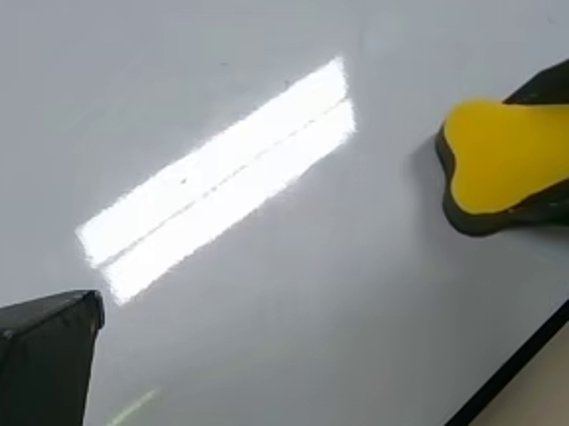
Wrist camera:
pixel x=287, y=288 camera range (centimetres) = 19.5
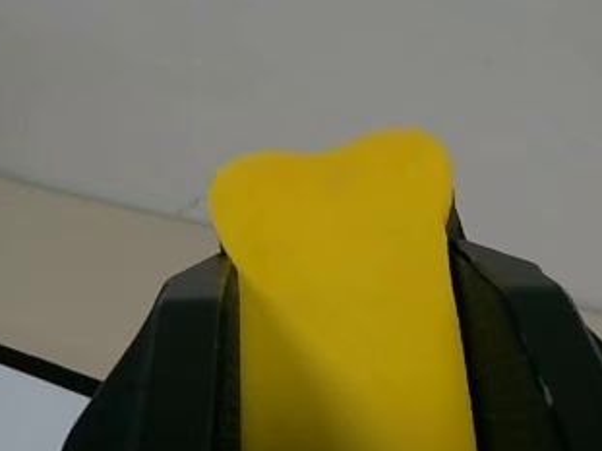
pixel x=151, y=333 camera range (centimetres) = 7.7
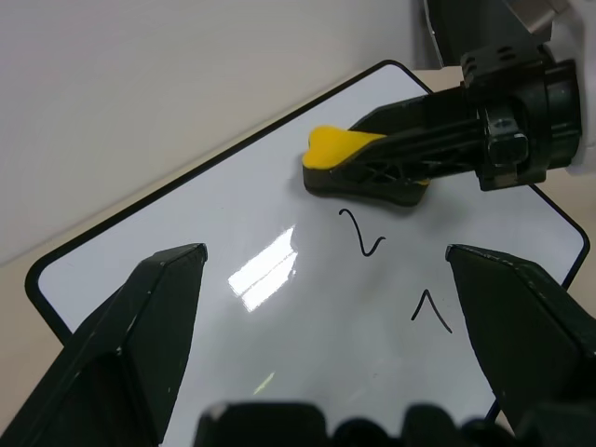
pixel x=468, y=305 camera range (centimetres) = 9.4
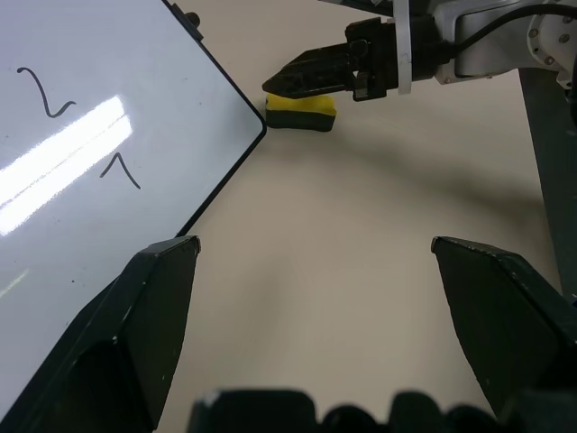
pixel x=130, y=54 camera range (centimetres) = 24.0
